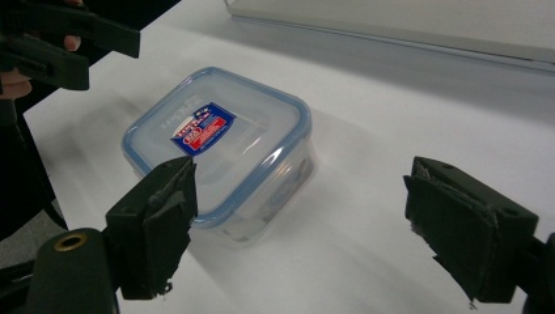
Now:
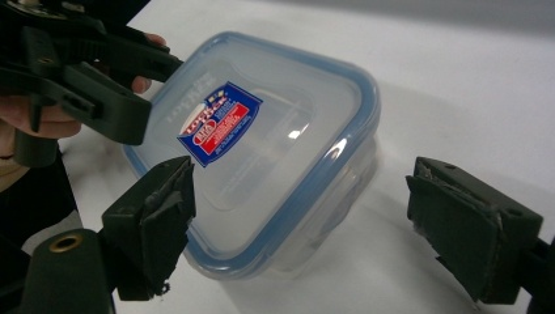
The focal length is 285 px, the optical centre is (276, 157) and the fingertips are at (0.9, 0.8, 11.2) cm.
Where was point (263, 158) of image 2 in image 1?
[233, 154]
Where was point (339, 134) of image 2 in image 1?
[281, 141]
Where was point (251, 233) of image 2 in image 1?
[221, 199]
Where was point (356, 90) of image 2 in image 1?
[297, 113]
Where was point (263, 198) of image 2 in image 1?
[231, 178]
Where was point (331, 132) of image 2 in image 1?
[277, 140]
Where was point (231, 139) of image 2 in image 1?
[212, 140]
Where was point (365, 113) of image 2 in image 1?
[300, 128]
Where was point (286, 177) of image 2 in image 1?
[245, 167]
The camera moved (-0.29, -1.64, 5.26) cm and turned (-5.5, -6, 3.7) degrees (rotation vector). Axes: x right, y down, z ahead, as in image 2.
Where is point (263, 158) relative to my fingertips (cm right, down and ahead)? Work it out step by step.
In image 1: (233, 154)
Lens distortion: small
With the camera's turn undone = (233, 154) rotated by (5.5, 6, -3.7) degrees = (262, 129)
Disparity in y = 129 - 158 = -29 px
Pixels from centre = 129 - 157 = -28 px
Depth = (focal length * move down - pixels from centre * move ahead) / disparity = (285 * (-1.64) - (-28) * 5.26) / (-29) = (-467.4 - (-147.28)) / (-29) = -320.12 / (-29) = 11.0 cm
Right of the camera = (x - centre x) * depth / focal length = (263 - 276) * 11.0 / 285 = -0.5 cm
Down from the camera = (y - centre y) * depth / focal length = (158 - 157) * 11.0 / 285 = 0.0 cm
Offset = (right, down, depth) - fingertips = (-0.5, 0.0, 11.0) - (0.9, 0.8, 11.2) = (-1.4, -0.8, -0.2) cm
Would the fingertips close on that exact spot? yes
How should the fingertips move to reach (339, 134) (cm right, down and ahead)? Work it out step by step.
In image 1: (281, 141)
Lens distortion: small
With the camera's turn undone = (281, 141) rotated by (5.5, 6, -3.7) degrees = (309, 112)
Disparity in x = 309 - 339 = -30 px
Pixels from centre = 309 - 276 = 33 px
Depth = (focal length * move right - pixels from centre * move ahead) / disparity = (285 * (-0.29) - 33 * 5.26) / (-30) = (-82.65 - 173.58) / (-30) = -256.23 / (-30) = 8.5 cm
Right of the camera = (x - centre x) * depth / focal length = (339 - 276) * 8.5 / 285 = 1.9 cm
Down from the camera = (y - centre y) * depth / focal length = (134 - 157) * 8.5 / 285 = -0.7 cm
Offset = (right, down, depth) - fingertips = (1.9, -0.7, 8.5) - (0.9, 0.8, 11.2) = (1.0, -1.5, -2.7) cm
Would the fingertips close on that exact spot? no
